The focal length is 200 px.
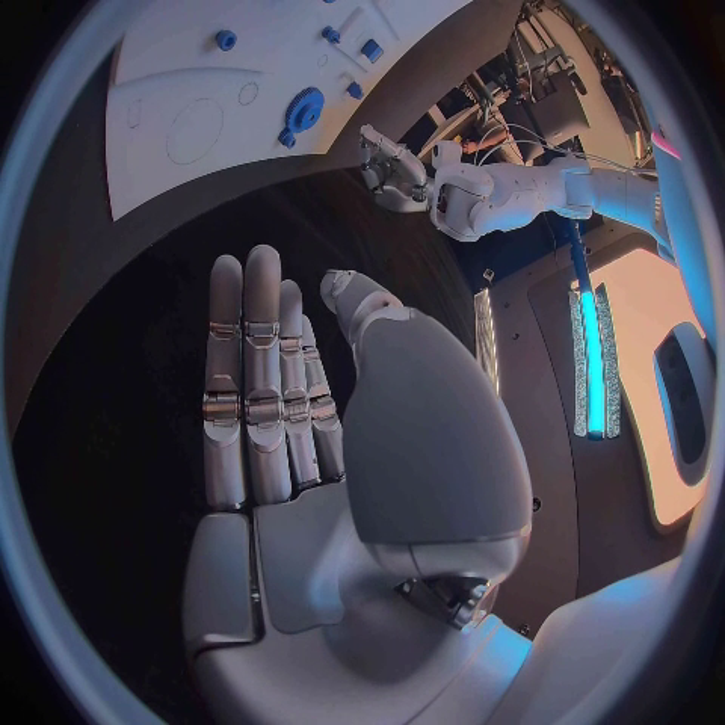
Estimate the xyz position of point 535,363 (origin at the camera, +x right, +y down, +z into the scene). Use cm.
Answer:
(188.1, 1.5, 164.9)

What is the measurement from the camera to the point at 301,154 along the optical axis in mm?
298

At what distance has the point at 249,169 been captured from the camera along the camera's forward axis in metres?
0.216

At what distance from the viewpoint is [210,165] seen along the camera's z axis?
158 millimetres

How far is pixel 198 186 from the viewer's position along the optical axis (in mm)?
159

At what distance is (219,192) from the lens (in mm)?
183

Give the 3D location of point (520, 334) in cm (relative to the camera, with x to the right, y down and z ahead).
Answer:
(195.7, -25.8, 195.9)

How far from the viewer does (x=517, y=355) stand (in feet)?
6.142

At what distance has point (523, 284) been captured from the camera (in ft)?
7.381

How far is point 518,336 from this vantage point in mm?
1970

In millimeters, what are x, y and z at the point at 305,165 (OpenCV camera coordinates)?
(-101, -312, 324)

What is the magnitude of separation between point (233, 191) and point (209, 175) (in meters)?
0.038

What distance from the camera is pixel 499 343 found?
2.164m
